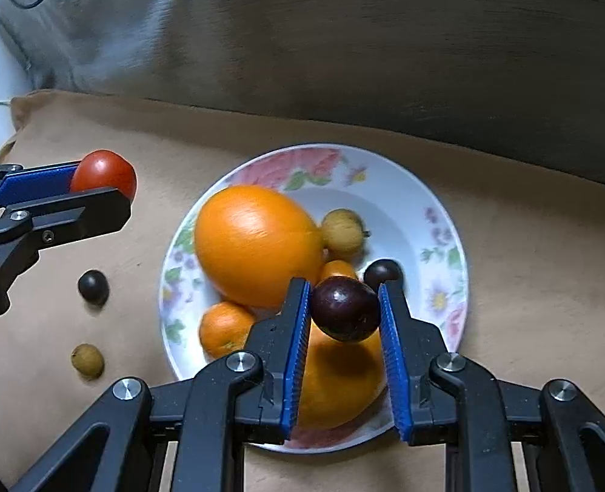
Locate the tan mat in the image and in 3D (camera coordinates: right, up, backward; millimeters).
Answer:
(581, 275), at (163, -23, -177)

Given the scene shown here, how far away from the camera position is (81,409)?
0.24 metres

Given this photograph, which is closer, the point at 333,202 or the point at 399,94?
the point at 399,94

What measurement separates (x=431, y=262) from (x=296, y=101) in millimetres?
135

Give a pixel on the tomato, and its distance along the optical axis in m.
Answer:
(105, 171), 0.140 m

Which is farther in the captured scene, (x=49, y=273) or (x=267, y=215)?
(x=49, y=273)

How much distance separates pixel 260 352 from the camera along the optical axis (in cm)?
9.0

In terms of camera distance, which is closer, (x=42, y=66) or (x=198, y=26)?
(x=198, y=26)

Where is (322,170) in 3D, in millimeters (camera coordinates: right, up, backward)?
(13, 47, -230)

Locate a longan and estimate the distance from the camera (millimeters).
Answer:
[88,360], 239 millimeters

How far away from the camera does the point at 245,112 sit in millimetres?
262

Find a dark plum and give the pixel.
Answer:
[384, 272]

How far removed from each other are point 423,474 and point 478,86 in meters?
0.21

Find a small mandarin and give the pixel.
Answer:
(224, 327)

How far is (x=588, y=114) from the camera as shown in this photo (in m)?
0.14

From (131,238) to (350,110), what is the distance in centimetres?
19.9

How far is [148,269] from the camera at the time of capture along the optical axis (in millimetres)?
270

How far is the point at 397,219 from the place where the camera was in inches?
8.25

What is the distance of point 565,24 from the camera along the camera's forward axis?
0.348 ft

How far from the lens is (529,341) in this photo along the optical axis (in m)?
0.18

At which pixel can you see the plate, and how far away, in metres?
(399,190), 0.207 metres

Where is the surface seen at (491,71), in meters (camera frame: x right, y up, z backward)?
(0.092, 0.084, -0.150)

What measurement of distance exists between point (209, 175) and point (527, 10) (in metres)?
0.24
